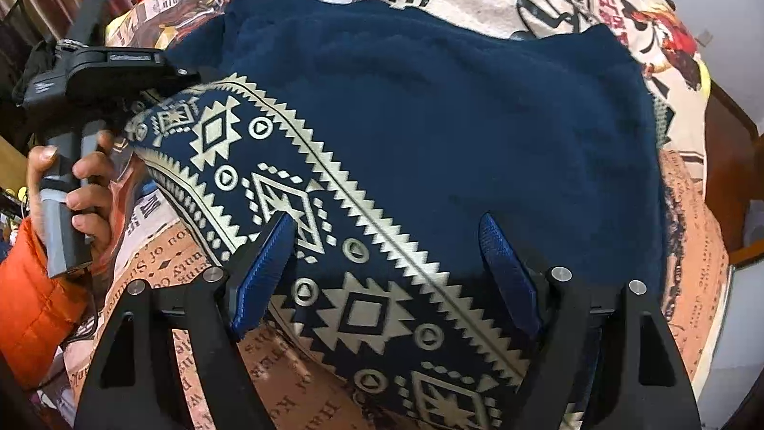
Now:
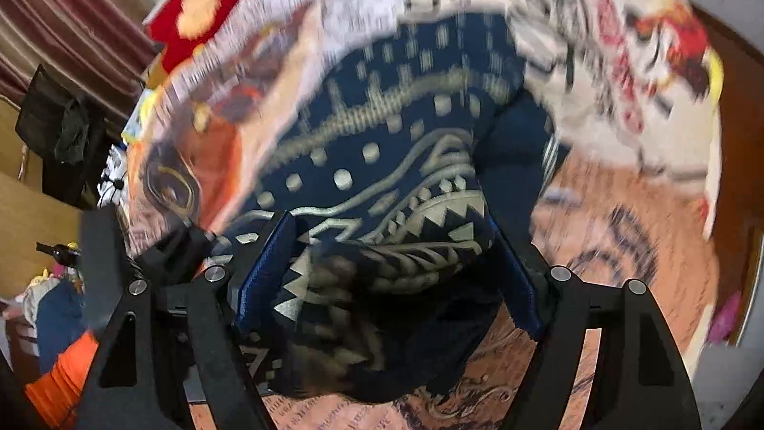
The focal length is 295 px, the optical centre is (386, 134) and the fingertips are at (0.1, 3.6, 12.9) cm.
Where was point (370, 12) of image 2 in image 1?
out of view
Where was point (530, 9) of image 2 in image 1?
out of view
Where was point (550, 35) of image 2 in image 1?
out of view
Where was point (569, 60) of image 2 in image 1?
[575, 18]
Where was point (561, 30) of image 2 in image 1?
out of view
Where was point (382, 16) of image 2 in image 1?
out of view
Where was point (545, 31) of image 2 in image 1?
out of view
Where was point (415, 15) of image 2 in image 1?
out of view
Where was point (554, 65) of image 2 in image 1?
[561, 20]
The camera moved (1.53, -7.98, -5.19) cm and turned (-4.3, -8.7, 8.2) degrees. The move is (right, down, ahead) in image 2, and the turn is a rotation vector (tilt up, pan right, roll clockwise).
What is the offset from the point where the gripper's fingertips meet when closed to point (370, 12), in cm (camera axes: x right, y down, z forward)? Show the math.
Same point in image 1: out of view, so can't triangulate
Estimated depth ≈ 32.4 cm
Right of the camera ≈ -1.8 cm
Down from the camera ≈ -14.2 cm
Offset = (right, down, depth) - fingertips = (-1.8, -14.2, 32.4) - (0.1, 3.6, 12.9) = (-1.9, -17.8, 19.5) cm
If I closed now, would that point be between the fingertips? no
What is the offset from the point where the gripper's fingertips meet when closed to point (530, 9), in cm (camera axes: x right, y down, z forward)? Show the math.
Same point in image 1: out of view, so can't triangulate
Estimated depth ≈ 26.2 cm
Right of the camera ≈ 15.1 cm
Down from the camera ≈ -13.1 cm
Offset = (right, down, depth) - fingertips = (15.1, -13.1, 26.2) - (0.1, 3.6, 12.9) = (15.0, -16.7, 13.3) cm
If I closed now, would that point be between the fingertips? no
